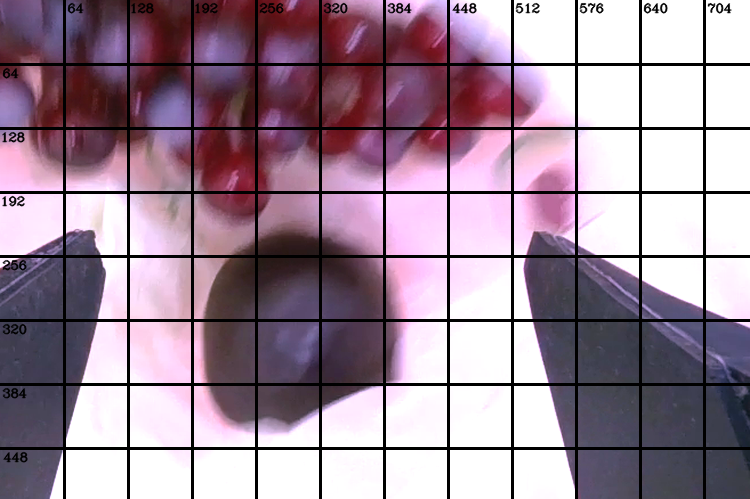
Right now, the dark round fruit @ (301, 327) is 7.7 cm from the gripper tips.
